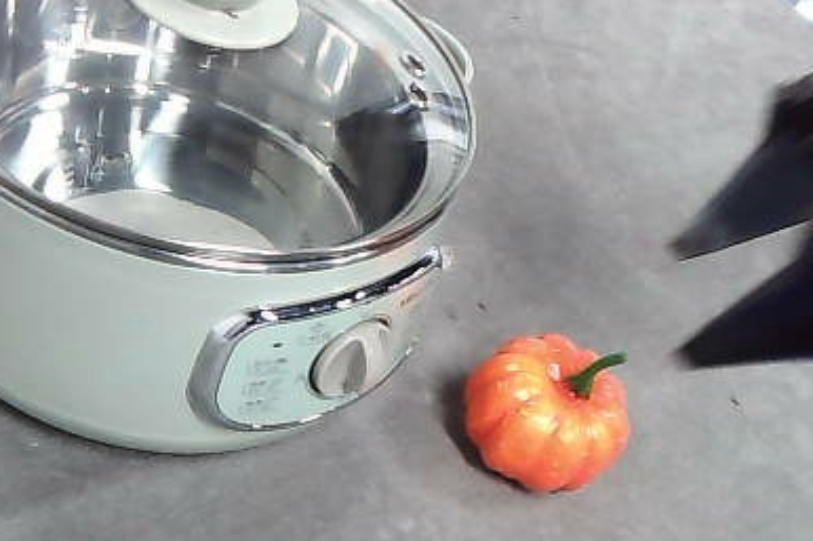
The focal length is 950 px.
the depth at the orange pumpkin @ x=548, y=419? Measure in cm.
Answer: 46.2 cm from the camera.
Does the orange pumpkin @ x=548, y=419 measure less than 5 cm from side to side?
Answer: no
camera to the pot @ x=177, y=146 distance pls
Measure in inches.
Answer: About 19.6 in from the camera.
